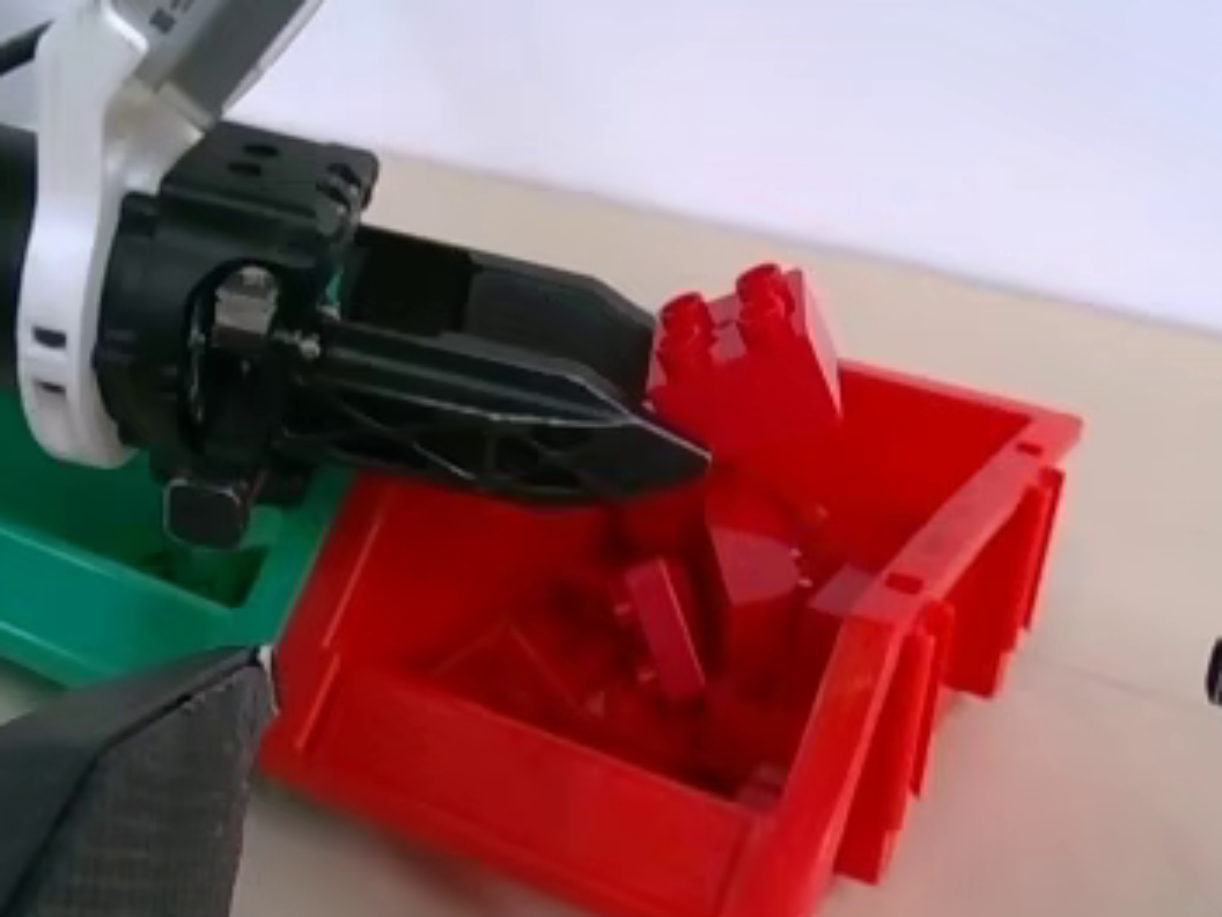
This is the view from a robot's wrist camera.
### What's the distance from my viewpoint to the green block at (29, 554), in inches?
12.0 in from the camera.

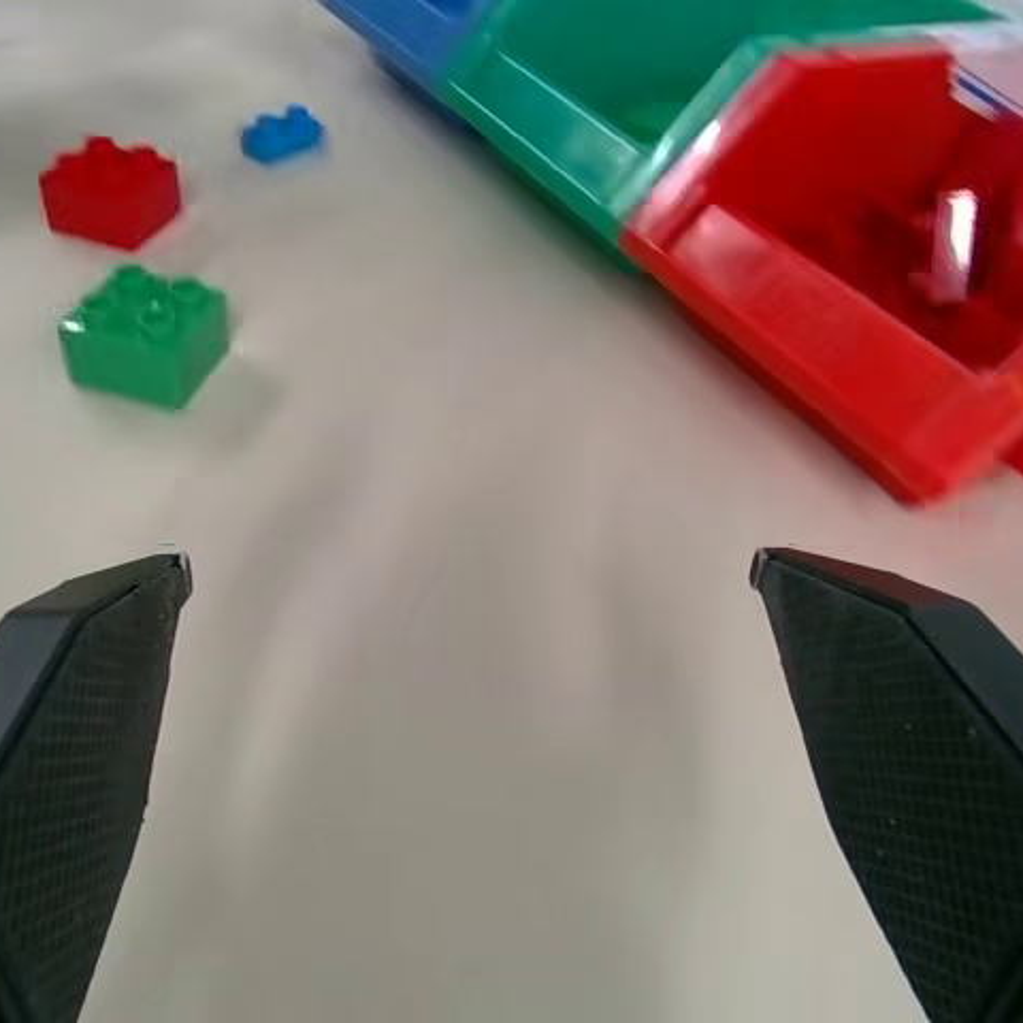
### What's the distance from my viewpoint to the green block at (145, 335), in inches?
8.2 in from the camera.

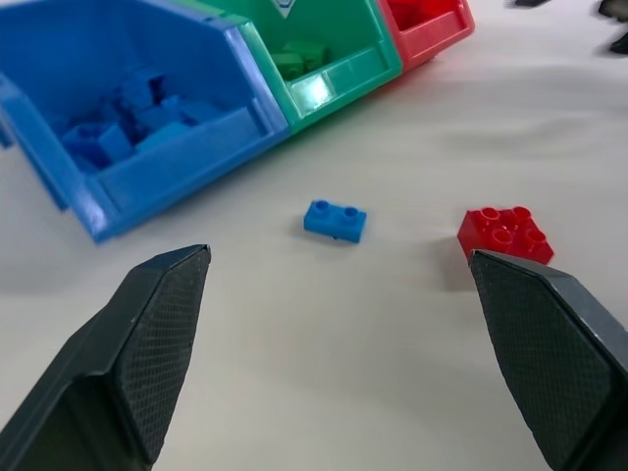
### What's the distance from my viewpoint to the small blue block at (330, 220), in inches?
8.2 in from the camera.

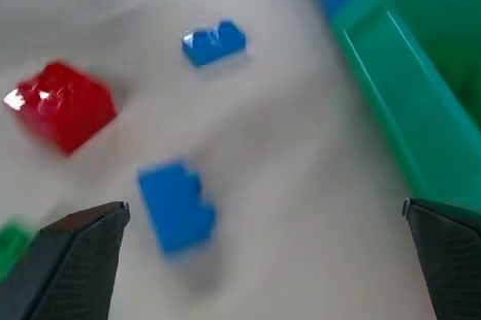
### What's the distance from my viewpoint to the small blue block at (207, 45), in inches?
8.3 in from the camera.

